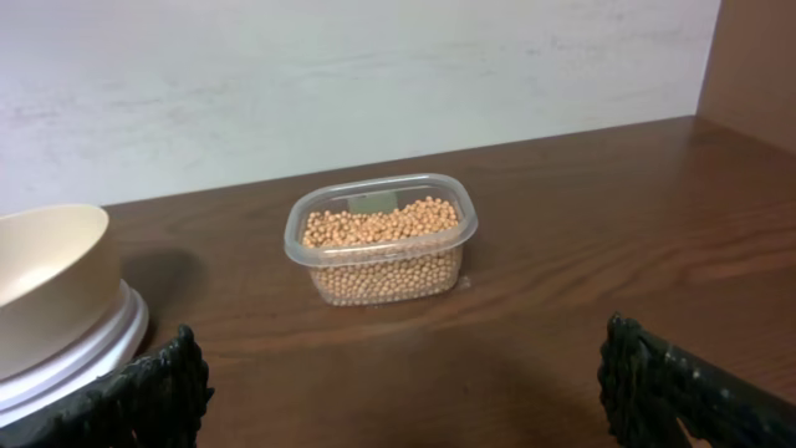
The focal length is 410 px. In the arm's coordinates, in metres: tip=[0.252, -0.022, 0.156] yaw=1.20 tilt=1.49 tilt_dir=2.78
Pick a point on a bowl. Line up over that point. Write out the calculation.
Bowl: at (37, 237)
Where the gripper would land: below the image
Gap right in the image: about -0.329 m
Gap up in the image: about 0.235 m
Image right, in the arm's axes = (cos(yaw), sin(yaw)) = (cos(1.20), sin(1.20)) = (0.362, 0.932)
Image up, in the arm's axes = (-sin(yaw), cos(yaw)) = (-0.932, 0.362)
Move = gap right * image right + gap up * image up = -0.329 * (0.362, 0.932) + 0.235 * (-0.932, 0.362) = (-0.338, -0.222) m
Goal = tip + move = (0.252, -0.022) + (-0.338, -0.222) = (-0.086, -0.244) m
Length of the move = sqrt((-0.338)^2 + (-0.222)^2) = 0.404 m
Already lined up (within 0.02 m)? 0.404 >= 0.02, so no
